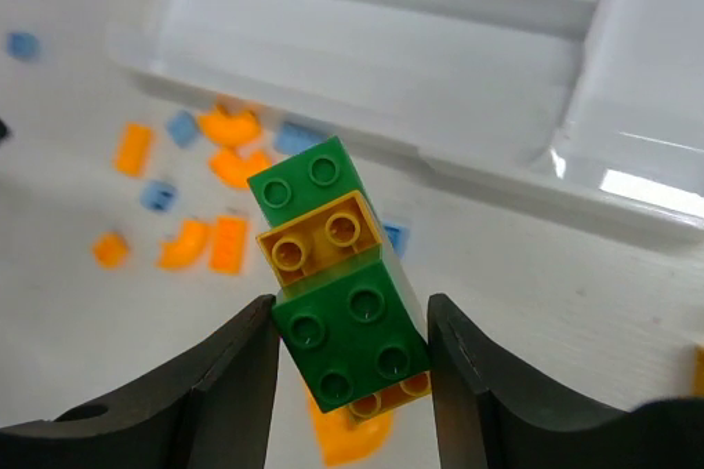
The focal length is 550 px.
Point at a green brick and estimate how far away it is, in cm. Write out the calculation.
Pixel: (305, 182)
Opposite edges: (262, 210), (353, 167)
Apparent span = √((353 - 262)² + (210 - 167)²) = 101 px
Real span ≈ 3.0 cm
Depth = focal length × real span / apparent span = 550 × 3.0 / 101 = 16.3 cm
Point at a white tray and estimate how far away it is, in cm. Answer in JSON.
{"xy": [609, 53], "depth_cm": 25.1}
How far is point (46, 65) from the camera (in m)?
0.385
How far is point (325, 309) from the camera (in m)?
0.133
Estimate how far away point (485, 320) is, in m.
0.264
